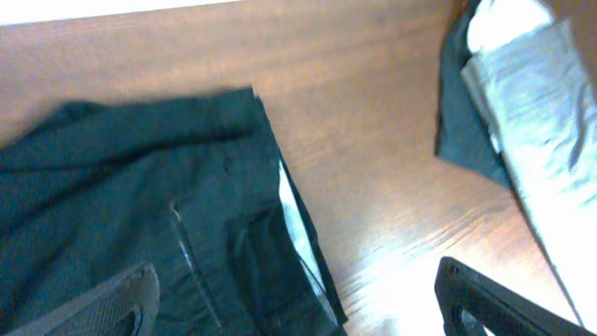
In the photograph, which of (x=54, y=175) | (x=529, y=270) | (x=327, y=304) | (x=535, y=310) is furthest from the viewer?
(x=529, y=270)

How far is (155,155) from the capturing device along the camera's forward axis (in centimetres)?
30.2

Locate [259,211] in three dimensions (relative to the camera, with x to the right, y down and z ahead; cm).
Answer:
(-4.2, 4.5, 32.2)

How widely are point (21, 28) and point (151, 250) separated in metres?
0.25

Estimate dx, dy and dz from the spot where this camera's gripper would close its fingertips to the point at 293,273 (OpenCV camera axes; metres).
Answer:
(-0.006, 0.075, 0.217)

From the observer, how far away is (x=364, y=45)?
443mm

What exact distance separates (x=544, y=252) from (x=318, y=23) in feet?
1.56

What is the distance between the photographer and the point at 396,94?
1.436 feet

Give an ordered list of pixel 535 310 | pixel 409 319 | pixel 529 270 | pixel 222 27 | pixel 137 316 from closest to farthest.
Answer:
pixel 535 310
pixel 137 316
pixel 409 319
pixel 222 27
pixel 529 270

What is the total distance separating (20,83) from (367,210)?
0.38 meters

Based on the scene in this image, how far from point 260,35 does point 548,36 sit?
1.726ft

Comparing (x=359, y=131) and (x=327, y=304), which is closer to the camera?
(x=327, y=304)

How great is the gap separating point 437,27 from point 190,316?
1.833ft

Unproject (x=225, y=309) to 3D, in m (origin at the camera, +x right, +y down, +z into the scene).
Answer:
(-0.071, 0.133, 0.286)

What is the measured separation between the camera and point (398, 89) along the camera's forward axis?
1.450ft

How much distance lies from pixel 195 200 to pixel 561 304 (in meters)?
0.53

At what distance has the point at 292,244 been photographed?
1.052ft

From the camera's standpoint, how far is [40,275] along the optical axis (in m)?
0.24

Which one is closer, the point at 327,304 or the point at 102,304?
the point at 102,304

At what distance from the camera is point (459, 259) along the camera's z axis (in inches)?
15.55

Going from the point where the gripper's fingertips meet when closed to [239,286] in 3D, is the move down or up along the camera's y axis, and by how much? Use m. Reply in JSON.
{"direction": "down", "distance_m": 0.081}

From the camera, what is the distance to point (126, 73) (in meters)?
0.32

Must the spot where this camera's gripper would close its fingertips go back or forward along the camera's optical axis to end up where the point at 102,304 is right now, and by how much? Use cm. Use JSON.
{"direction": "back", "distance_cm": 2.3}

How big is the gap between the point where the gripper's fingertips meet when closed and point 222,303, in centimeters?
22.5

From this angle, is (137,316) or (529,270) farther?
(529,270)

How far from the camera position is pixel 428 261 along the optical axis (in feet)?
1.24

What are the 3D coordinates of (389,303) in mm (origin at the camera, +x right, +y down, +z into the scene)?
(102, 154, 345)
